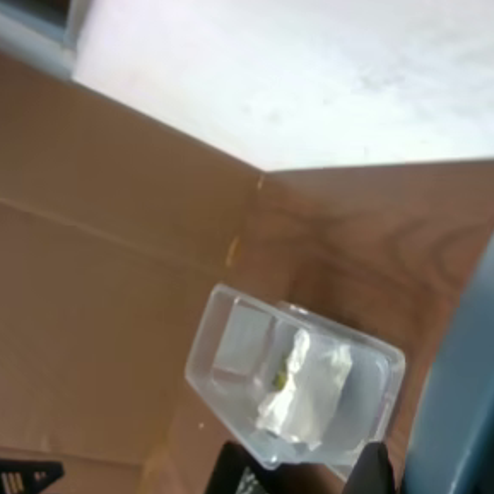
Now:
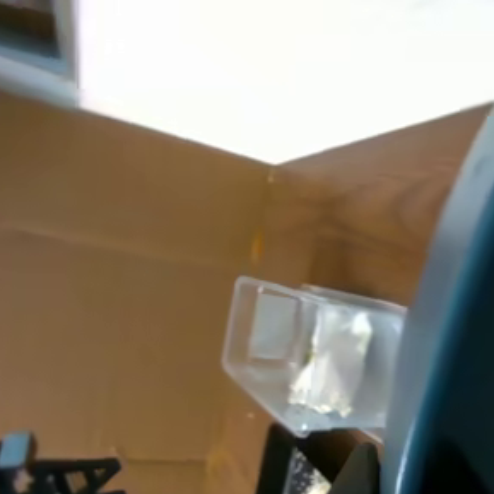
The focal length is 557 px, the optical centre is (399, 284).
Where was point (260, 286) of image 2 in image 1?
[237, 297]
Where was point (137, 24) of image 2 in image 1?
[164, 14]
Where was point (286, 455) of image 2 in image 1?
[236, 476]
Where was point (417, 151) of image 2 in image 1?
[425, 189]
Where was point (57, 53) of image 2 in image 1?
[63, 21]
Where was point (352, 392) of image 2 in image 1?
[324, 426]
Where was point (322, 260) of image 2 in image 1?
[304, 280]
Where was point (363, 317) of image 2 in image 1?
[345, 348]
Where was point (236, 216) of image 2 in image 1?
[218, 217]
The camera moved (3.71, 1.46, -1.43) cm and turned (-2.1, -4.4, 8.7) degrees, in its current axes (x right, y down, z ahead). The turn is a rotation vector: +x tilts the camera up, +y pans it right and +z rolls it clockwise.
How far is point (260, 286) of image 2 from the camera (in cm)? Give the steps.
In image 1: (237, 297)
Lens distortion: small
With the camera's turn undone = (237, 297) rotated by (2.1, 4.4, -8.7) degrees = (285, 297)
Parallax in x = 285 − 260 = 25 px
Pixels from centre = 285 − 399 = -114 px
Depth = (focal length × move right − pixels from centre × move ahead) ÷ parallax = (557 × 3.71 − (-114) × (-1.43)) ÷ 25 = (2066.47 − 163.02) ÷ 25 = 1903.45 ÷ 25 = 76.1 cm
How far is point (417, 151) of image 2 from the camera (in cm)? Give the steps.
In image 1: (425, 189)
Lens distortion: small
With the camera's turn undone = (425, 189) rotated by (2.1, 4.4, -8.7) degrees = (452, 161)
Parallax in x = 452 − 417 = 35 px
Pixels from centre = 452 − 399 = 53 px
Depth = (focal length × move right − pixels from centre × move ahead) ÷ parallax = (557 × 3.71 − 53 × (-1.43)) ÷ 35 = (2066.47 − (-75.79)) ÷ 35 = 2142.26 ÷ 35 = 61.2 cm
